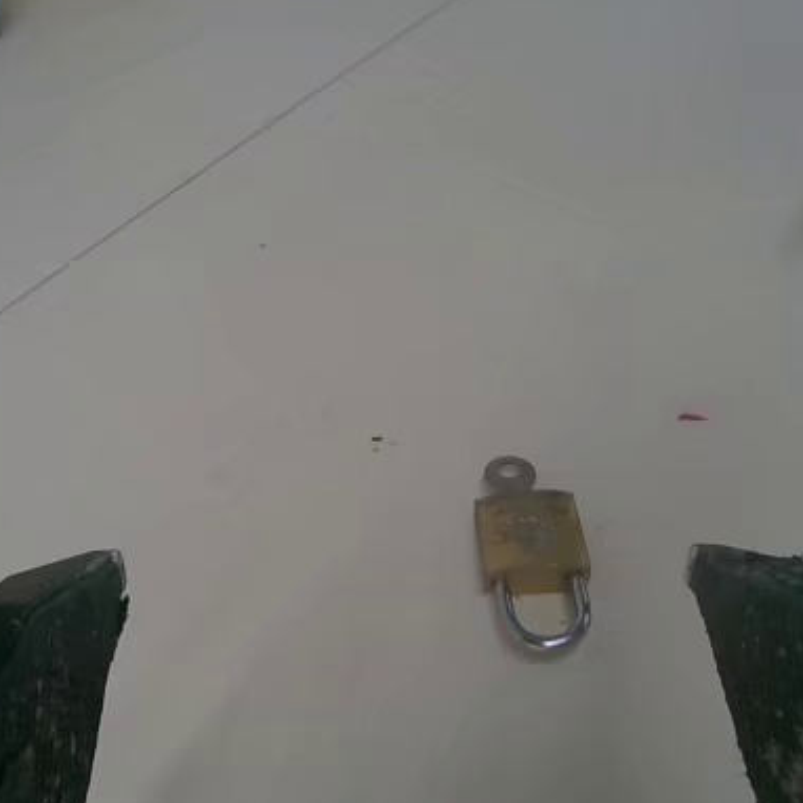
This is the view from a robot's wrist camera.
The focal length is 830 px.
* **the brass padlock near 532,543 span across:** 2 cm.
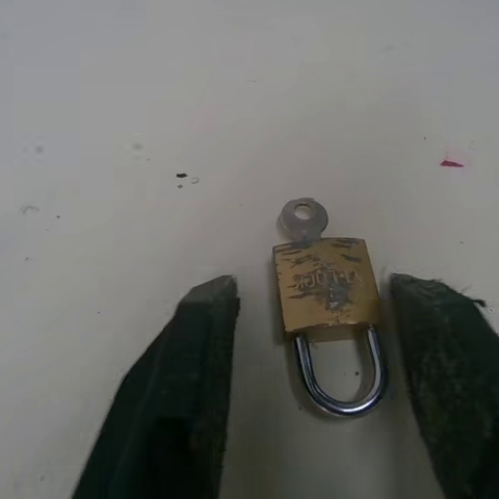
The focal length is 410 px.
* **the padlock near 326,286 span across:** 2 cm.
